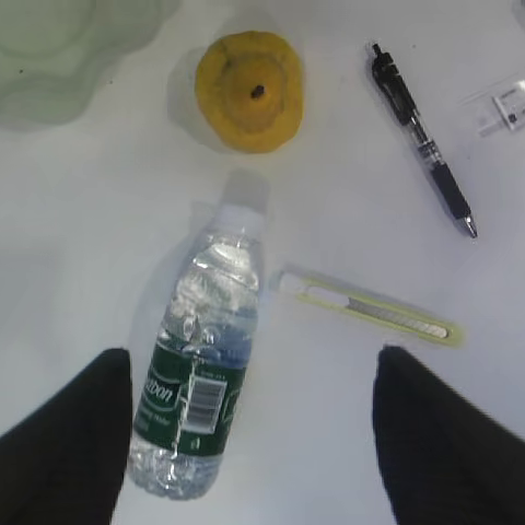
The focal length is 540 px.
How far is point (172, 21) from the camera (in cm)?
38.0
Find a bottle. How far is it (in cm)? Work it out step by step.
Position in the image: (198, 371)
Endpoints: (163, 496), (248, 178)
Apparent size = √((248 - 163)² + (496 - 178)²) = 329 px
Actual size ≈ 21.0 cm
Distance = focal length · actual size / apparent size = 540 · 21.0 / 329 = 34.5 cm
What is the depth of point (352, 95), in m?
0.376
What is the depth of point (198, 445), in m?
0.321
